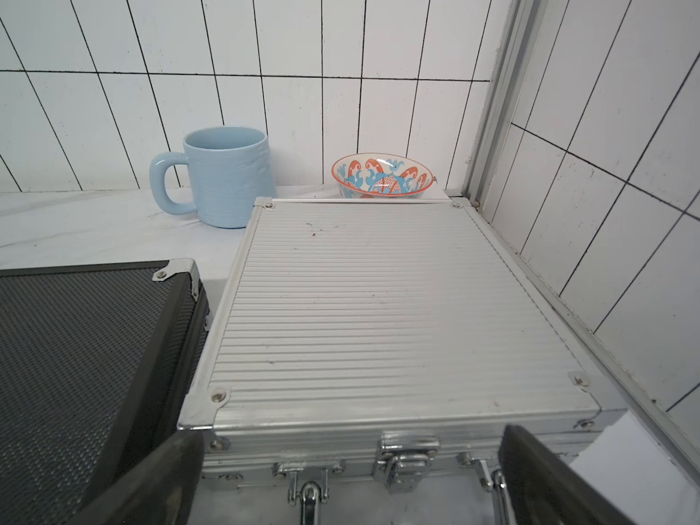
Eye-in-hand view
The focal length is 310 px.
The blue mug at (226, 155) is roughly 5 inches across.
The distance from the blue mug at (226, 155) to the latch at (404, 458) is 12 inches.
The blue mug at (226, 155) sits 12 inches from the camera.
